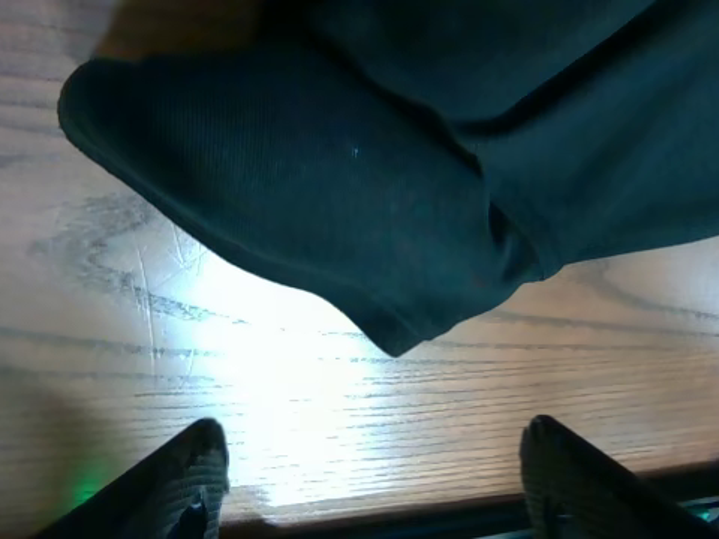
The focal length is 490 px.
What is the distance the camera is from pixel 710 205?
0.201 metres

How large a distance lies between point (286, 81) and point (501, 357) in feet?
0.532

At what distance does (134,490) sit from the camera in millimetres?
65

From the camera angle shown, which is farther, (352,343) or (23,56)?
(352,343)

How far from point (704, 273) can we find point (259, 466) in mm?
239

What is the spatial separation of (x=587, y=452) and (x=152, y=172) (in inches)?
4.60

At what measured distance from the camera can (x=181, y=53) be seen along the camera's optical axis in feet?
0.476

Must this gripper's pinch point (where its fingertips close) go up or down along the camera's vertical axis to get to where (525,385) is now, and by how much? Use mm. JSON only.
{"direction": "down", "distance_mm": 26}

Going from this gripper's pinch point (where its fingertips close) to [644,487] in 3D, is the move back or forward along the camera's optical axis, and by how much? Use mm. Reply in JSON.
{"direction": "back", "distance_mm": 32}

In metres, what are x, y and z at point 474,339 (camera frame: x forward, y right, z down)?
(0.224, 0.053, 0.032)

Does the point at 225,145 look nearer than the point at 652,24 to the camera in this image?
Yes

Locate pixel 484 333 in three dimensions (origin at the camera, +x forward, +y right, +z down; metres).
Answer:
(0.223, 0.058, 0.029)

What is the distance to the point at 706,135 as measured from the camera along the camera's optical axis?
18.3cm

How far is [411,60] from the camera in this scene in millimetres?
145

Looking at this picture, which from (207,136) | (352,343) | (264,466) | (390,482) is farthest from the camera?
(390,482)

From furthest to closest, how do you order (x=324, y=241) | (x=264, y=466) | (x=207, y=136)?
(x=264, y=466) → (x=324, y=241) → (x=207, y=136)

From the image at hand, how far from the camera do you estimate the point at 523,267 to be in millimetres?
189

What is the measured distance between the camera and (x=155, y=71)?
0.129 metres

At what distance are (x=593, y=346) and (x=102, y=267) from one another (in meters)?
0.225

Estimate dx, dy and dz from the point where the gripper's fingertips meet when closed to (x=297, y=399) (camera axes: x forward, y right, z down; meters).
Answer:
(0.124, -0.030, 0.024)

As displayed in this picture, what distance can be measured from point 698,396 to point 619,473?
27.8 centimetres

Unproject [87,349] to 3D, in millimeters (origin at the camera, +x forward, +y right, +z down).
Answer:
(186, -103, 30)

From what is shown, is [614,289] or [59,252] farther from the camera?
[614,289]

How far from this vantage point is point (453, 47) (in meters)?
0.144

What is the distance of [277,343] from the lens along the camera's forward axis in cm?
20.2

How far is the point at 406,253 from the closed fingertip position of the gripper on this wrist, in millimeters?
79
